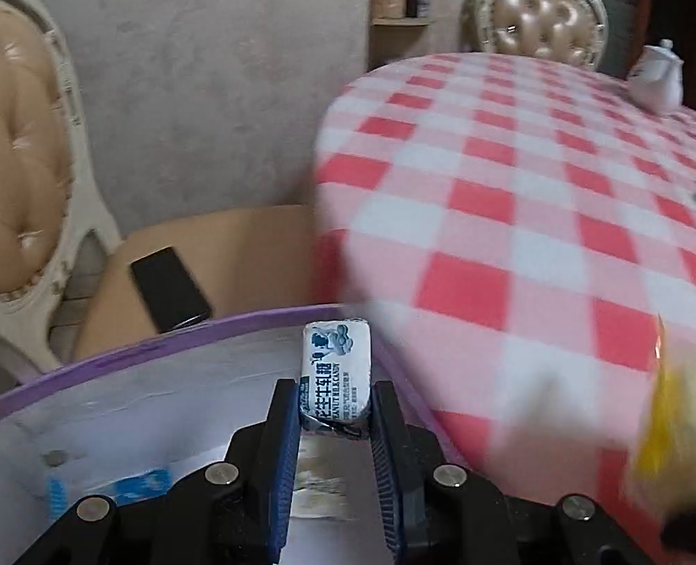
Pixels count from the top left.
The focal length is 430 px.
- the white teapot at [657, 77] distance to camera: 60.0 cm
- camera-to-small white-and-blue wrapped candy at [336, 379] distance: 11.8 cm
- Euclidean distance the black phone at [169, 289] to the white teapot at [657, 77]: 94.3 cm
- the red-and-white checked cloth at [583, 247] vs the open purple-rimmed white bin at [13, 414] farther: The red-and-white checked cloth
